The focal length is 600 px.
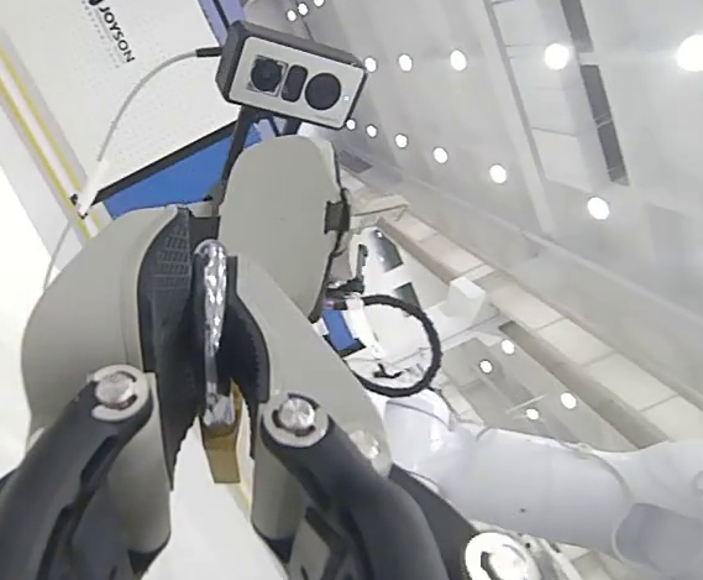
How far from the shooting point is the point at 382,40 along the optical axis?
24.269 ft

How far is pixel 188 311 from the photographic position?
0.381 ft

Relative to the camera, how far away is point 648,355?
618.8 cm

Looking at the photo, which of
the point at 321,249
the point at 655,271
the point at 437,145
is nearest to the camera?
the point at 321,249

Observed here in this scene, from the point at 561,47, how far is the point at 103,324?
586.1 cm

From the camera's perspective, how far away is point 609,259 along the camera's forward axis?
6059mm

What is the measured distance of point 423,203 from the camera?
8.102m

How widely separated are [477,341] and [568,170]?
2435 millimetres

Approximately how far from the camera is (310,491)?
0.082 m

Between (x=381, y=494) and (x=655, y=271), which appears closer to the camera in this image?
(x=381, y=494)

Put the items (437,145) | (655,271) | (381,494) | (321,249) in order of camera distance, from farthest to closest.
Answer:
1. (437,145)
2. (655,271)
3. (321,249)
4. (381,494)

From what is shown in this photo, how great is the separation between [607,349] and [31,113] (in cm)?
578.2

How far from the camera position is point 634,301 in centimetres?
602.9

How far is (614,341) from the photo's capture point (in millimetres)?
6462

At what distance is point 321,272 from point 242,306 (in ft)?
0.199

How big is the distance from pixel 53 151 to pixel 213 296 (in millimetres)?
3155

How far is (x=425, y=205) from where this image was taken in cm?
809.4

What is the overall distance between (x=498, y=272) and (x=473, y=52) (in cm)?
260.5

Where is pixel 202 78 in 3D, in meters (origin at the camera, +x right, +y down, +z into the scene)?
(-0.731, -1.058, 2.844)

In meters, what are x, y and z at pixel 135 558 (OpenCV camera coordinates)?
(-0.034, 0.044, 0.092)

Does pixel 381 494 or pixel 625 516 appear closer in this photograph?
pixel 381 494

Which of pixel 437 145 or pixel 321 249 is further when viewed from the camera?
pixel 437 145

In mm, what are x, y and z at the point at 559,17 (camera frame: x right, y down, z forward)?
(1687, -2230, 5164)
